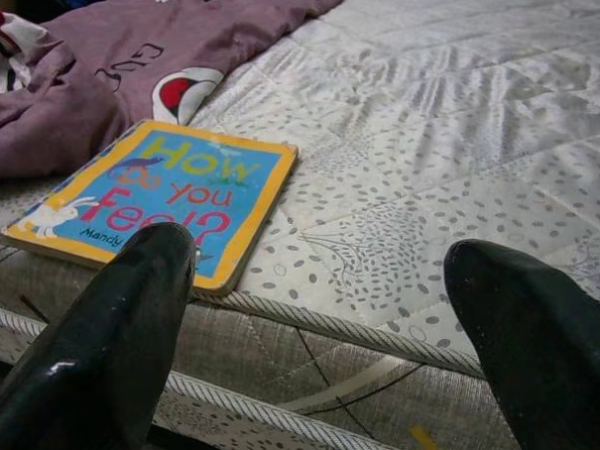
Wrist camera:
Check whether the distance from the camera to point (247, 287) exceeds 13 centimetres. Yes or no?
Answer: Yes.
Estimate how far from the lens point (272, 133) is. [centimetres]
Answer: About 42.5 centimetres.
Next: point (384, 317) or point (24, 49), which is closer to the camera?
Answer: Point (384, 317).
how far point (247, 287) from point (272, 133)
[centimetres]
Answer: About 20.8 centimetres.
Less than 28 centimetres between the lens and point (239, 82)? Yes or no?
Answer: No.
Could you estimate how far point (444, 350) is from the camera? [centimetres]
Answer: About 23.3 centimetres.
